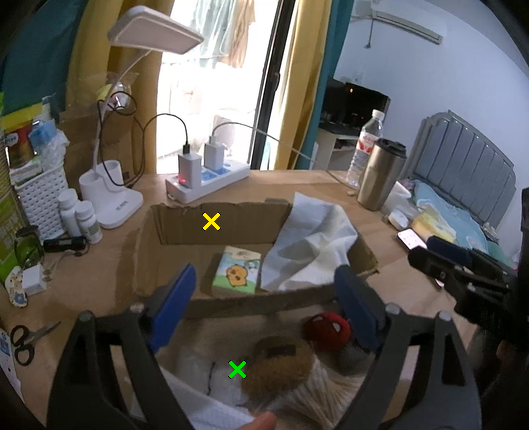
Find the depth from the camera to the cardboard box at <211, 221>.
Approx. 25.5 cm.

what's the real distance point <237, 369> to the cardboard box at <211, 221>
Approx. 17.8 cm.

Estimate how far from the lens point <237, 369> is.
Approx. 13.2 cm.

